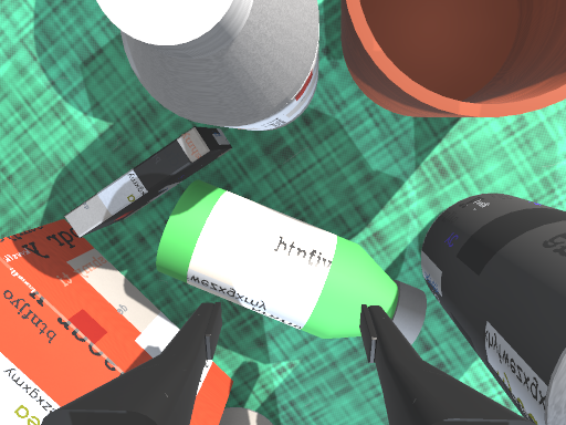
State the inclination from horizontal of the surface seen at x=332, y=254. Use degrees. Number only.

54

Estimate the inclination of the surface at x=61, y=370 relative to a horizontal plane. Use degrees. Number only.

0

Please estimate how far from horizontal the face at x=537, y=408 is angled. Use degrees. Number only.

90

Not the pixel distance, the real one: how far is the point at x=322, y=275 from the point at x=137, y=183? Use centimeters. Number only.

8.8

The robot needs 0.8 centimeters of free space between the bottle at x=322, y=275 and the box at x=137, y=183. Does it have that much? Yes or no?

no

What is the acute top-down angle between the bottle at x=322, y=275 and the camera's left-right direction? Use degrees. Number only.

21

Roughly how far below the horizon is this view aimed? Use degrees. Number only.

78

